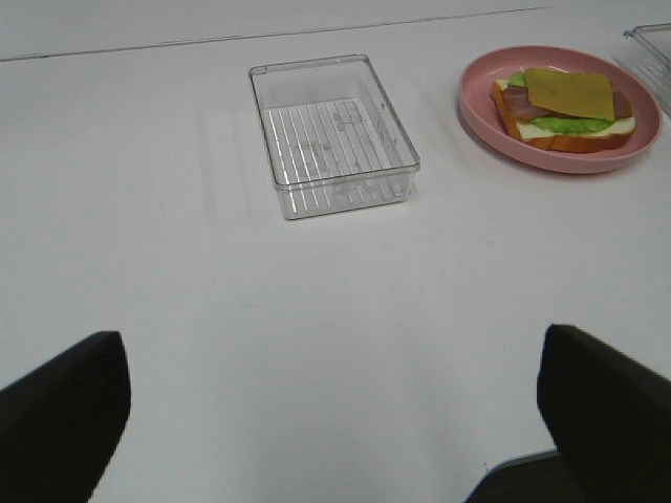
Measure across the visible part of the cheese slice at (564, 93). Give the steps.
True span ≈ 8.7 cm
Opposite edges: (529, 90), (611, 97)
Apparent span = √((611 − 529)² + (97 − 90)²) = 82 px
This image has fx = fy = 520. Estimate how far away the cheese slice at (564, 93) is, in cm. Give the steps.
Depth = focal length × true span ÷ apparent span = 520 × 8.7 ÷ 82 = 55.2 cm
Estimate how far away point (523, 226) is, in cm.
47.6
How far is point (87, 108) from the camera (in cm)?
58.2
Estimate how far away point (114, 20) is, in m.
0.712
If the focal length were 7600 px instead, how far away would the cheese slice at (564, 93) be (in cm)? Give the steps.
Depth = focal length × true span ÷ apparent span = 7600 × 8.7 ÷ 82 = 806.3 cm
